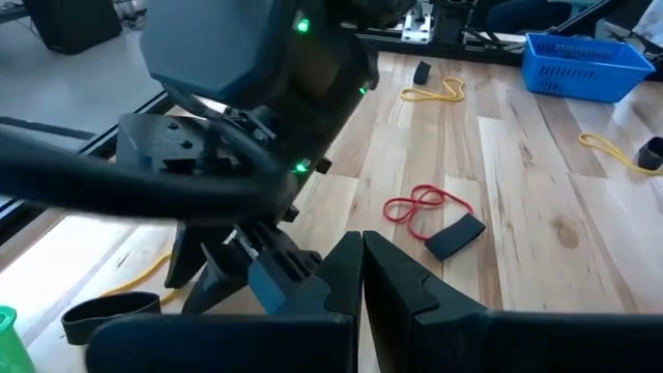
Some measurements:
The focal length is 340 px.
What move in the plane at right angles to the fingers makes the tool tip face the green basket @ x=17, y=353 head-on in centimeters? left 19.0, then down 9.7
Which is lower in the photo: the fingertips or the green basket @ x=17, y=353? the green basket @ x=17, y=353
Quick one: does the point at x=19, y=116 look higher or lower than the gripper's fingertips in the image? higher
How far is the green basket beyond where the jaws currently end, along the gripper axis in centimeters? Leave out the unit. 4.9
